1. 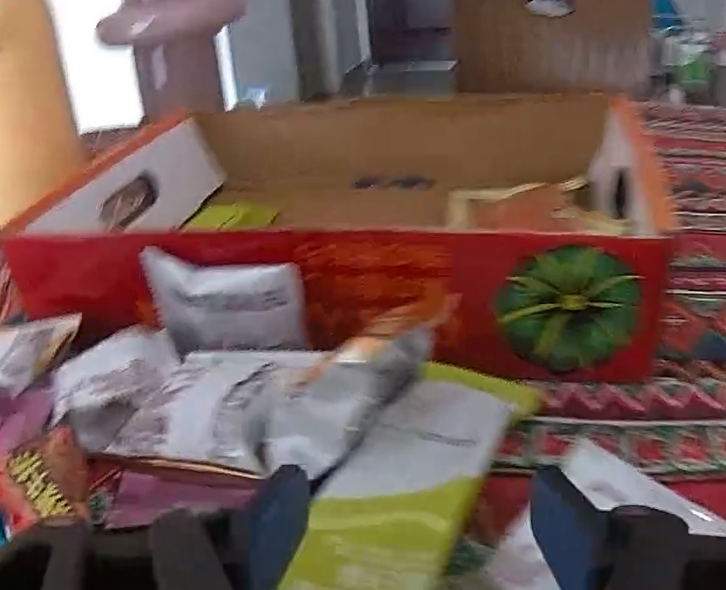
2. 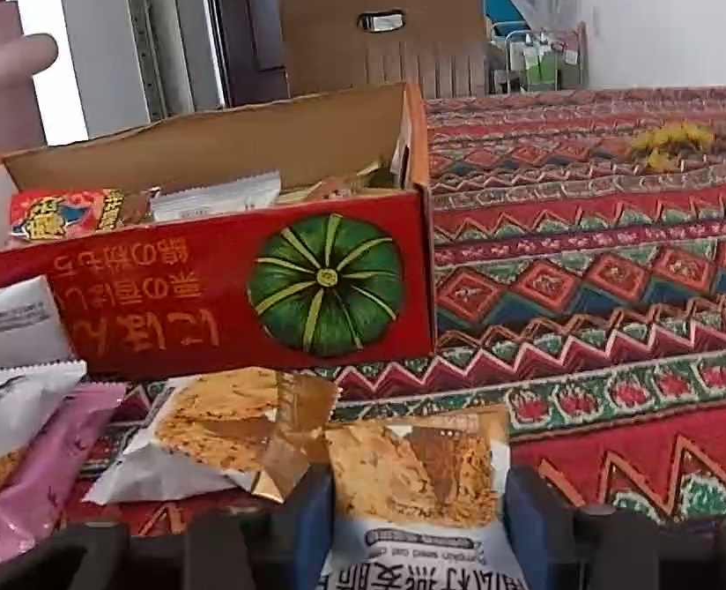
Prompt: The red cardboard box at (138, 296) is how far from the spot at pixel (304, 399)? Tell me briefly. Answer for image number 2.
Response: Close to 0.080 meters.

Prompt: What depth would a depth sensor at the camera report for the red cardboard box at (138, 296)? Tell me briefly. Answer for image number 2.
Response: Approximately 0.242 meters.

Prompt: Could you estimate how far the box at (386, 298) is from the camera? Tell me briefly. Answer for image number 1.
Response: I'd say 0.261 meters.

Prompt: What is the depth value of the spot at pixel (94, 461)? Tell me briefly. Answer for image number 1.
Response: 0.232 meters or so.

